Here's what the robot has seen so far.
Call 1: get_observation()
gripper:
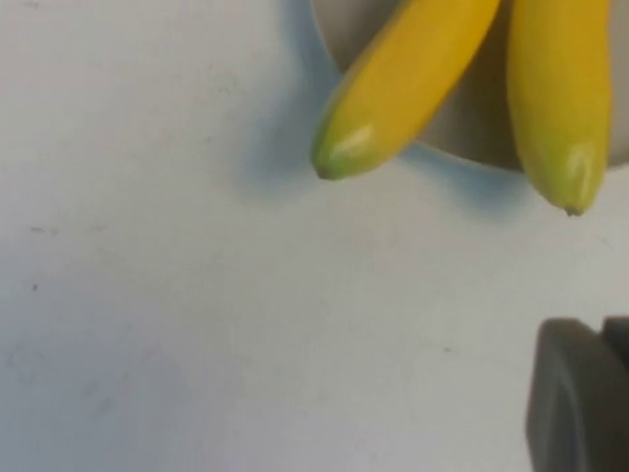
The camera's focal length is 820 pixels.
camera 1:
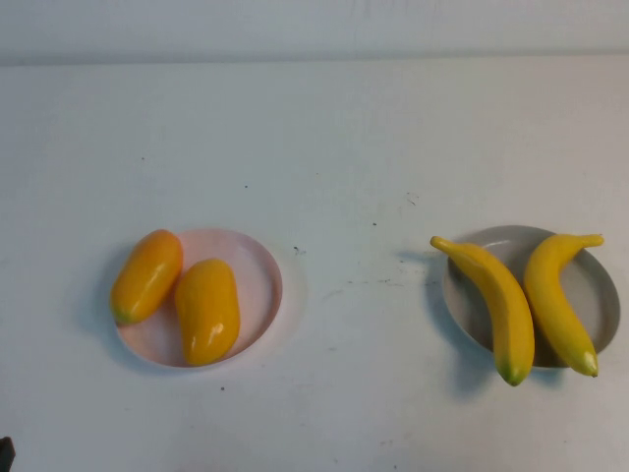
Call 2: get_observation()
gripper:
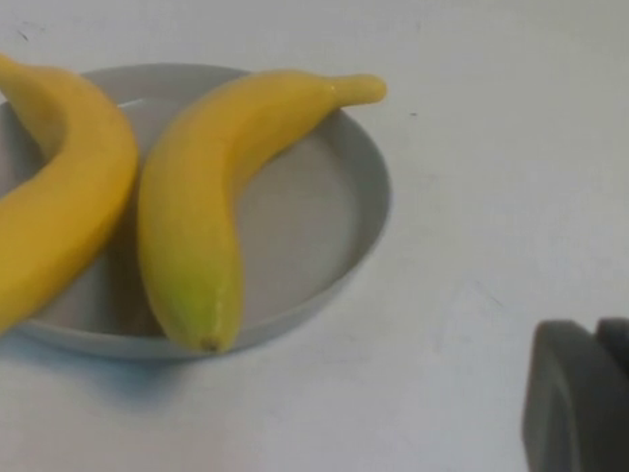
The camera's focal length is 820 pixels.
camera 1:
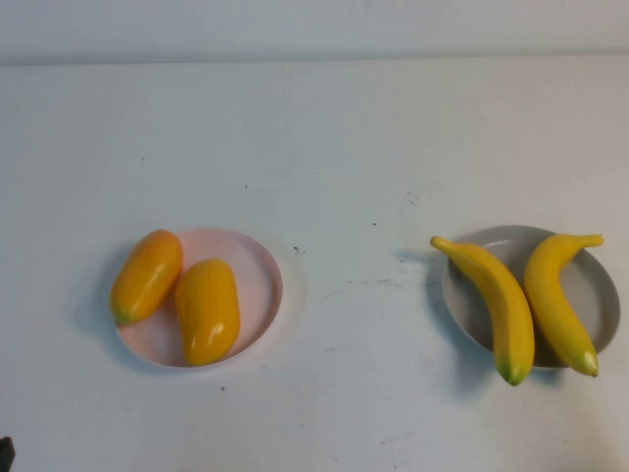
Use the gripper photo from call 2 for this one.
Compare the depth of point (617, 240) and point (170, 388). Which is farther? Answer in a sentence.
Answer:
Point (617, 240), it's more distant.
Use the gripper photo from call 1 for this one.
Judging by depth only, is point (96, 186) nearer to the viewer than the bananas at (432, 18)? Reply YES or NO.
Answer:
NO
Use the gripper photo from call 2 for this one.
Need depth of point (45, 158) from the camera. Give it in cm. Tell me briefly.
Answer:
Approximately 35.5 cm.
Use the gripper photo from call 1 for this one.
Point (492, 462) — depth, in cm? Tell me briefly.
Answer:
29.1 cm, roughly.
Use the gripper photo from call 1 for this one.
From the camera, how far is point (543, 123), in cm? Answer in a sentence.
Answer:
I'd estimate 27.5 cm.
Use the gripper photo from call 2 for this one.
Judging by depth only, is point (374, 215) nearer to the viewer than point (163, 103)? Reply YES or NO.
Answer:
YES
